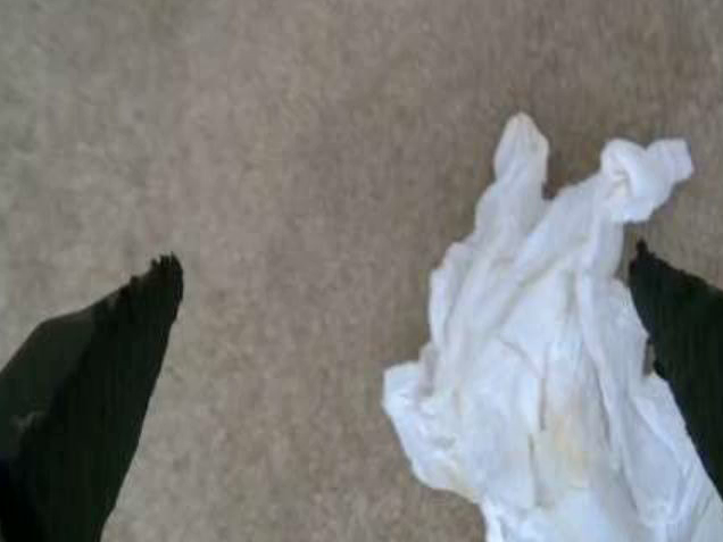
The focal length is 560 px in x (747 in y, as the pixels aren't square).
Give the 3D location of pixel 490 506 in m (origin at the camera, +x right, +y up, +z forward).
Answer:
(0.037, -0.051, 0.157)

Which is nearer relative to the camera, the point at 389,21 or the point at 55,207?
the point at 389,21

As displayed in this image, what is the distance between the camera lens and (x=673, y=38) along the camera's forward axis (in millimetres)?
154

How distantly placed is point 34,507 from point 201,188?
13.1cm

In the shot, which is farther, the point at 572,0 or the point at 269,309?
the point at 269,309

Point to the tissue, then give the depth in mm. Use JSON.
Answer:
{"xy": [568, 403], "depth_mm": 143}

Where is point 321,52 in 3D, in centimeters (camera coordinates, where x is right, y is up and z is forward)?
(-1.3, 5.3, 18.0)

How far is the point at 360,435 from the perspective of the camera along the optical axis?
0.612ft

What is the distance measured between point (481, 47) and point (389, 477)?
0.108 meters

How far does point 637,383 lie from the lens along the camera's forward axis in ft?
0.475

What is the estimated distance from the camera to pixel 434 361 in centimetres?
16.0

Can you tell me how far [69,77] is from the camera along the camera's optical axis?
207mm

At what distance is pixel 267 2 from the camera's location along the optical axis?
0.184 m

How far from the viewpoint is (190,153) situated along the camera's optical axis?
196 millimetres

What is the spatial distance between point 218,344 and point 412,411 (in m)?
0.075

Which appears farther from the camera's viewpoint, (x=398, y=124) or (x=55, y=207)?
(x=55, y=207)

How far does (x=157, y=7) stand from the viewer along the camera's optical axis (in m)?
0.195

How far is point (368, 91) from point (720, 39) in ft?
0.328
